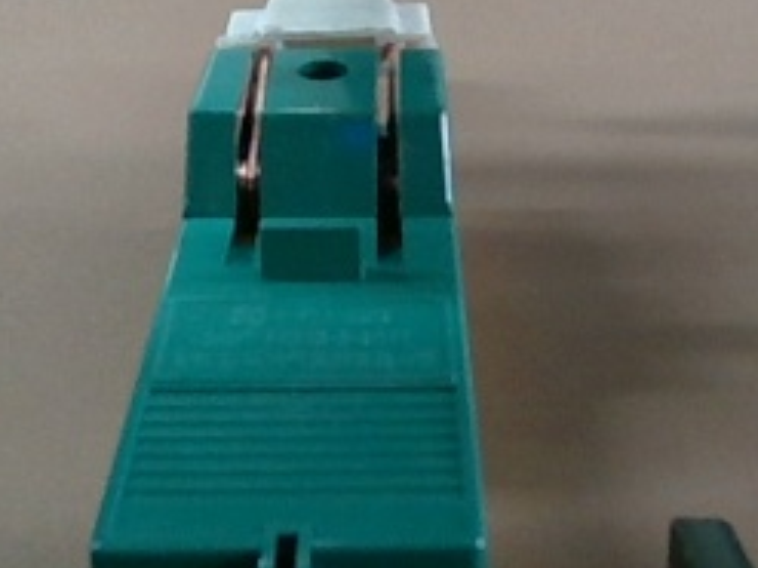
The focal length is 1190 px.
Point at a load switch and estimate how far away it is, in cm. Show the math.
Position in the image: (290, 443)
Edges: (145, 353), (471, 353)
Size in pixels = 471 - 145 = 326 px
Physical size ≈ 4.3 cm
Distance from the camera = focal length · physical size / size in pixels = 1190 · 4.3 / 326 = 15.7 cm
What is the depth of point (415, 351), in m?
0.161
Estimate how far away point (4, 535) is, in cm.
17.0
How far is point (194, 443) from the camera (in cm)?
14.4
